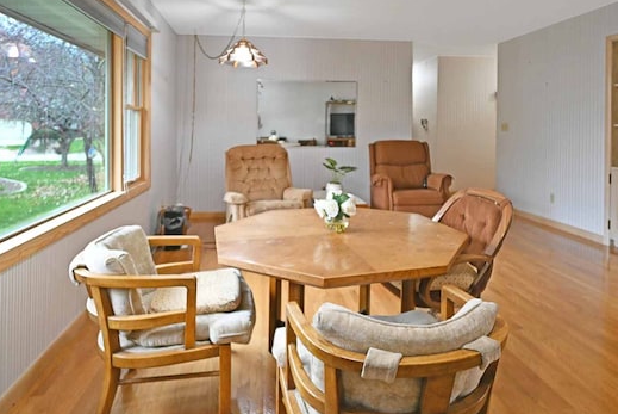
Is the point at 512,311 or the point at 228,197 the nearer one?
the point at 512,311

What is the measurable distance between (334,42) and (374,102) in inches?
37.9

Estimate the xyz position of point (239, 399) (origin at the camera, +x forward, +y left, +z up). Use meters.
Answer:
(2.30, 0.29, -0.81)

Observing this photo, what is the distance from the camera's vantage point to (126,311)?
195cm

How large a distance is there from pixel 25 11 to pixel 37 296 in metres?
1.35

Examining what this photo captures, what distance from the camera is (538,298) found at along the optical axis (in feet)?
11.9

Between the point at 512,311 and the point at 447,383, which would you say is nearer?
the point at 447,383

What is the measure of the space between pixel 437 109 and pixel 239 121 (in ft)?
11.7

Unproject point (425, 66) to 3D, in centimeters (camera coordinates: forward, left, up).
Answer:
(927, -206, 248)

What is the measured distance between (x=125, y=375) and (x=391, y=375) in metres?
1.73

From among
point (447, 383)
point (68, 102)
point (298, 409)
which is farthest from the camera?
point (68, 102)

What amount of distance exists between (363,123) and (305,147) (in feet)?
2.87

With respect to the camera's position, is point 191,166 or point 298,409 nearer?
point 298,409

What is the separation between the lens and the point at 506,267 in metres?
4.44

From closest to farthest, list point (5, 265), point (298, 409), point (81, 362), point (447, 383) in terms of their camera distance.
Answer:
point (447, 383), point (298, 409), point (5, 265), point (81, 362)

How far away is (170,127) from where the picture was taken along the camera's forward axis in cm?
660

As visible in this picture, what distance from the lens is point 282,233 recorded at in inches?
99.8

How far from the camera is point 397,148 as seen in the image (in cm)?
660

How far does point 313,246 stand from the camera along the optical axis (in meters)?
2.27

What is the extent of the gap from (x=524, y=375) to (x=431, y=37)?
5281 mm

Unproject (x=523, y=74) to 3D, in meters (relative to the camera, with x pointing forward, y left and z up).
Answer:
(6.64, -2.73, 1.69)

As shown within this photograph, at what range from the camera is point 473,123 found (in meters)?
8.94

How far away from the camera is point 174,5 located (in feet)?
17.4
